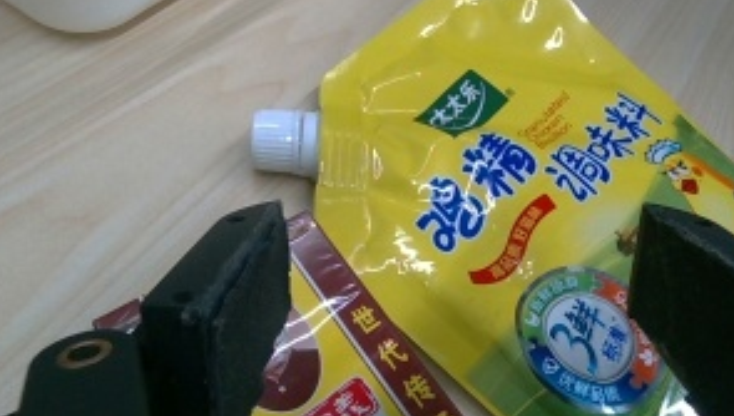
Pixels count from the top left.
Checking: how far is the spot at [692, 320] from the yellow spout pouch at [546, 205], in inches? 3.5 inches
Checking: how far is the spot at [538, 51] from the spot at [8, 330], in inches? 7.8 inches
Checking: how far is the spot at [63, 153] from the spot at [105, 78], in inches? 1.3 inches
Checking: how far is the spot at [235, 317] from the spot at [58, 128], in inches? 5.7 inches
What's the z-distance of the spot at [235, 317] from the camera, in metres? 0.073 metres
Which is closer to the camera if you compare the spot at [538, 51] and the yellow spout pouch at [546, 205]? the yellow spout pouch at [546, 205]
